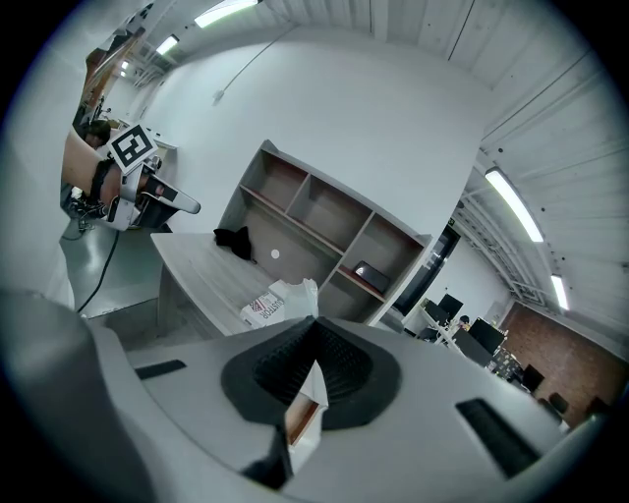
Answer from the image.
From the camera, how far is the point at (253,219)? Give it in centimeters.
Approx. 79.7 cm.
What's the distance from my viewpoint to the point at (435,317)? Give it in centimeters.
Approx. 237.9 cm.
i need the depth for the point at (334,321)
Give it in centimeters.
Approx. 9.8 cm.
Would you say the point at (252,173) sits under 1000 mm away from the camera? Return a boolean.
True
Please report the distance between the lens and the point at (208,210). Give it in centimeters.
Approx. 88.7 cm.
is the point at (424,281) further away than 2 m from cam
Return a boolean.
True
